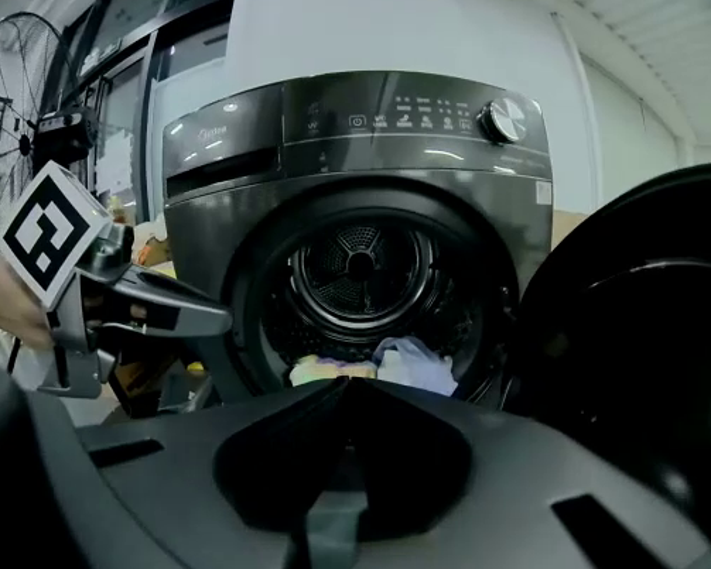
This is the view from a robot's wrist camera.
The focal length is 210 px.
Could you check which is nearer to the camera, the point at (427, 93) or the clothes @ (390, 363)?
The point at (427, 93)
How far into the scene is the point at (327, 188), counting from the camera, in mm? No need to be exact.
234 mm
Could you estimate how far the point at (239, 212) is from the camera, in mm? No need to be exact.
239 mm
